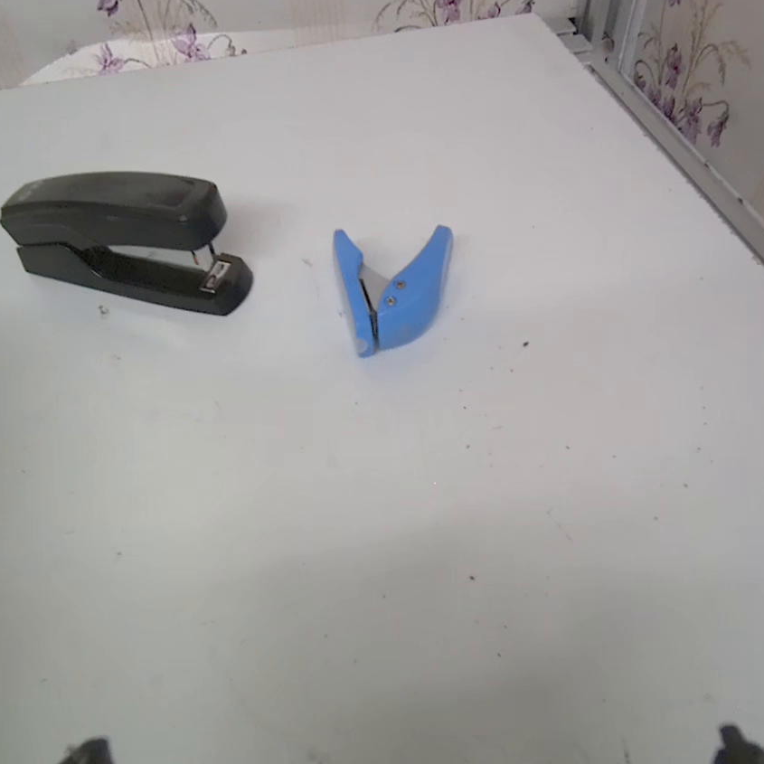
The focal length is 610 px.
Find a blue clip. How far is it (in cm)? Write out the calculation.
Location: (391, 308)
Edges: (343, 294), (443, 289)
Apparent span = sqrt((443 - 343)^2 + (294 - 289)^2) = 100 px
Real span ≈ 4.0 cm
Distance = focal length * real span / apparent span = 610 * 4.0 / 100 = 24.4 cm
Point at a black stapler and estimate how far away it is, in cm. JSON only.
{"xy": [119, 233], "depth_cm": 24.9}
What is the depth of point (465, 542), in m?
0.20
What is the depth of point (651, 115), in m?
0.39
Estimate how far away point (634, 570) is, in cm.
19.8
